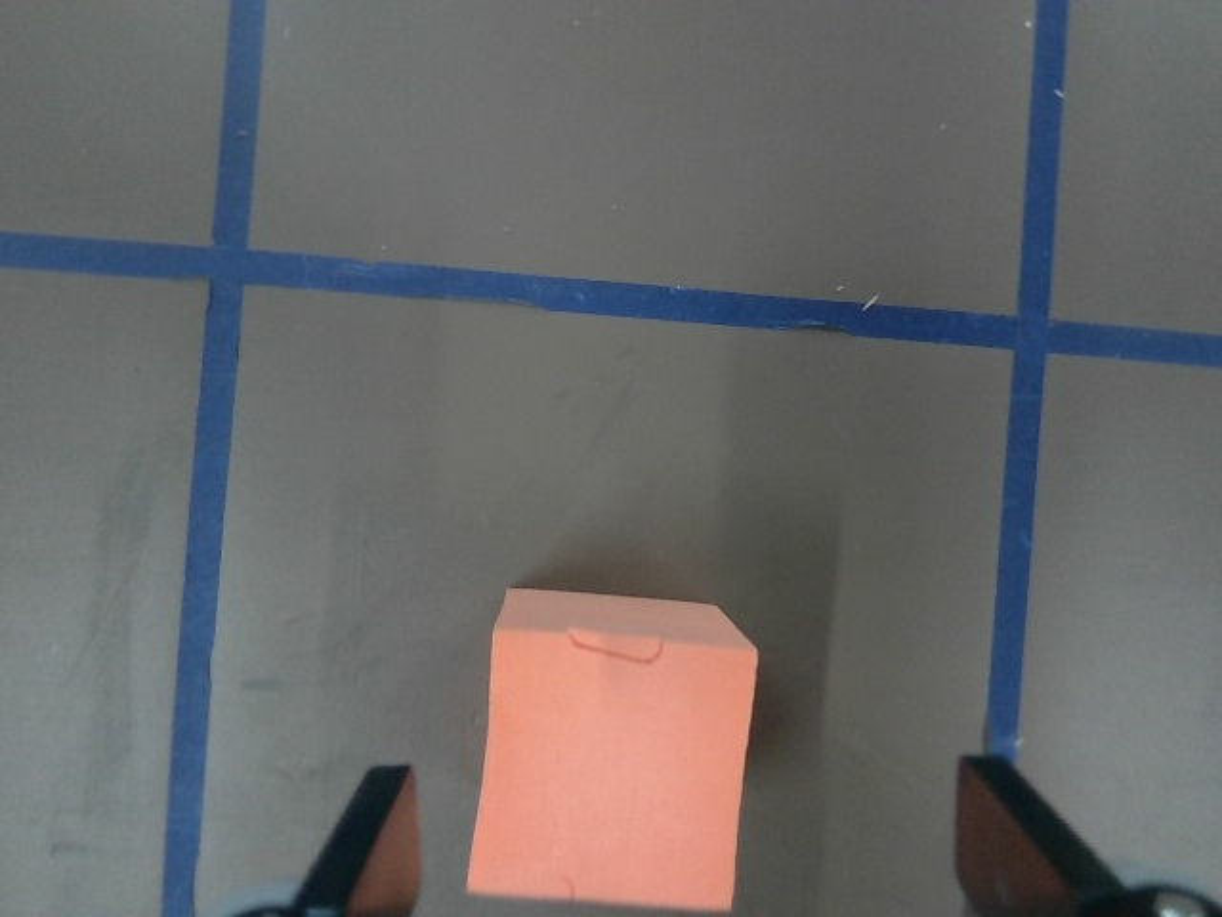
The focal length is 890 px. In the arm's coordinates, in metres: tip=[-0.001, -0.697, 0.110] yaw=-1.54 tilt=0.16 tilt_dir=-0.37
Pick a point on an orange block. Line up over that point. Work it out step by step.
Orange block: at (621, 698)
Going straight down, the gripper lands at: (658, 724)
Gap right in the image ≈ -0.009 m
Gap up in the image ≈ 0.006 m
Image right, in the arm's axes = (cos(yaw), sin(yaw)) = (cos(-1.54), sin(-1.54)) = (0.031, -1.000)
Image up, in the arm's axes = (-sin(yaw), cos(yaw)) = (1.000, 0.031)
Move = gap right × image right + gap up × image up = -0.009 × (0.031, -1.000) + 0.006 × (1.000, 0.031) = (0.006, 0.009) m
Target = tip + move = (-0.001, -0.697) + (0.006, 0.009) = (0.005, -0.688) m
Length of the move = √(0.006² + 0.009²) = 0.011 m
Lined up to begin with (within 0.02 m)? 0.011 < 0.02, so yes
